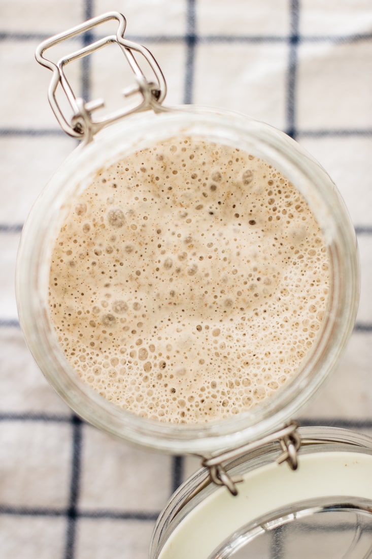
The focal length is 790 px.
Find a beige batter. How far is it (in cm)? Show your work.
Location: (188, 283)
Edges: (105, 397), (271, 166)
Size in pixels = sqrt((271 - 105)^2 + (397 - 166)^2) = 284 px
Physical size: about 8.8 cm
Depth = focal length * physical size / size in pixels = 790 * 8.8 / 284 = 24.5 cm
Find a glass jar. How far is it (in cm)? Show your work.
Location: (127, 145)
Edges: (93, 24), (247, 440)
Size in pixels = sqrt((247 - 93)^2 + (440 - 24)^2) = 444 px
Physical size: about 13.5 cm
Depth = focal length * physical size / size in pixels = 790 * 13.5 / 444 = 24.0 cm
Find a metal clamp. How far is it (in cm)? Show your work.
Location: (85, 106)
Edges: (48, 90), (158, 65)
Size in pixels = sqrt((158 - 48)^2 + (90 - 65)^2) = 113 px
Physical size: about 3.3 cm
Depth = focal length * physical size / size in pixels = 790 * 3.3 / 113 = 23.1 cm
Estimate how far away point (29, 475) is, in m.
0.293
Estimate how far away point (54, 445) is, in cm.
29.1
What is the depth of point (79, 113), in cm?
22.2
